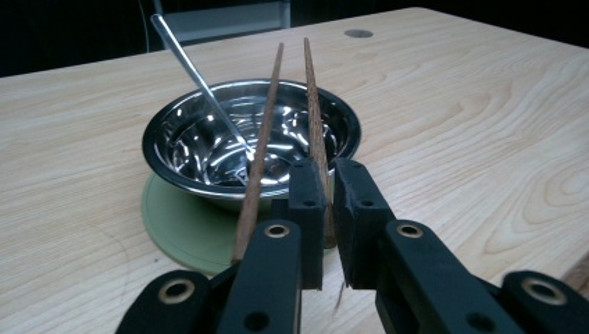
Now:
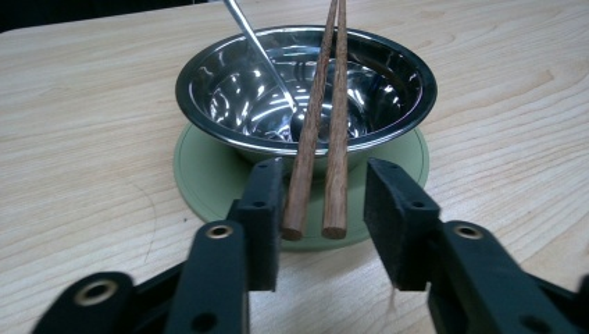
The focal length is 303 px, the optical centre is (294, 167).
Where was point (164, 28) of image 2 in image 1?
[123, 77]
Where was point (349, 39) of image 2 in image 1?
[290, 90]
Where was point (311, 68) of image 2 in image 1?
[260, 115]
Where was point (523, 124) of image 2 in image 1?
[439, 151]
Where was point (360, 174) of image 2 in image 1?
hidden
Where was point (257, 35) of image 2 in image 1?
[212, 90]
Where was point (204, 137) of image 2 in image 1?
[169, 186]
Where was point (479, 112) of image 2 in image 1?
[405, 142]
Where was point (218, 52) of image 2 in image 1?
[179, 107]
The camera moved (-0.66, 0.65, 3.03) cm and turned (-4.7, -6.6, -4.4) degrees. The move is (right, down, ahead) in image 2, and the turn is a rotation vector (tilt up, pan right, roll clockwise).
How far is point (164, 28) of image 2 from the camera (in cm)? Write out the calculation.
In image 1: (123, 77)
Lens distortion: small
With the camera's turn undone = (123, 77) rotated by (4.7, 6.6, 4.4) degrees = (170, 44)
Parallax in y = 44 - 28 = 16 px
Pixels from centre = 44 - 167 = -123 px
Depth = (focal length × move down - pixels from centre × move ahead) / parallax = (303 × 0.65 - (-123) × 3.03) / 16 = (196.95 - (-372.69)) / 16 = 569.64 / 16 = 35.6 cm
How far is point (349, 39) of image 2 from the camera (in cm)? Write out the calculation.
In image 1: (290, 90)
Lens distortion: small
With the camera's turn undone = (290, 90) rotated by (4.7, 6.6, 4.4) degrees = (332, 64)
Parallax in y = 64 - 39 = 25 px
Pixels from centre = 64 - 167 = -103 px
Depth = (focal length × move down - pixels from centre × move ahead) / parallax = (303 × 0.65 - (-103) × 3.03) / 25 = (196.95 - (-312.09)) / 25 = 509.04 / 25 = 20.4 cm
